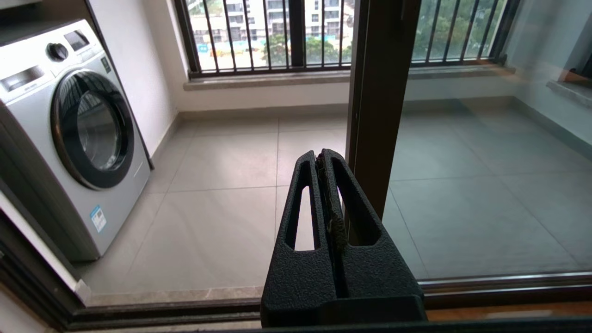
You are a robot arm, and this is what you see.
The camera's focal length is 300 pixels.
(1) Depth of point (99, 311) from the viewer in m? Answer in JSON.
Solution: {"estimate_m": 1.05}
(2) What's the depth to point (336, 89) in m? Answer in JSON.
Solution: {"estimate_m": 2.37}
(3) Point (262, 133) is how far from the camera in m? Answer in JSON.
Solution: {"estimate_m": 2.16}
(4) distance from point (336, 89) to point (297, 79) in m? Answer in JSON.
Solution: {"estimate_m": 0.33}
(5) Guess how far point (199, 193) is from the lens. Answer in m. Answer in JSON.
Solution: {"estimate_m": 1.59}
(6) Tell me the distance between the camera and point (330, 90). Answer in m. Answer in JSON.
Solution: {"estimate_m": 2.37}
